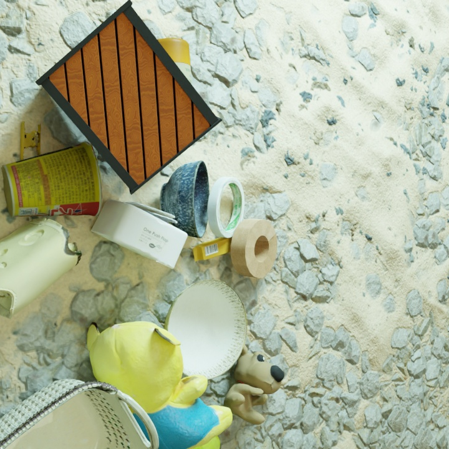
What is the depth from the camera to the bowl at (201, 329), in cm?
85.7
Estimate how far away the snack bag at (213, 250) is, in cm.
90.5
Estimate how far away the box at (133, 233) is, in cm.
79.5
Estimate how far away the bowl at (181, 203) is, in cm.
84.3
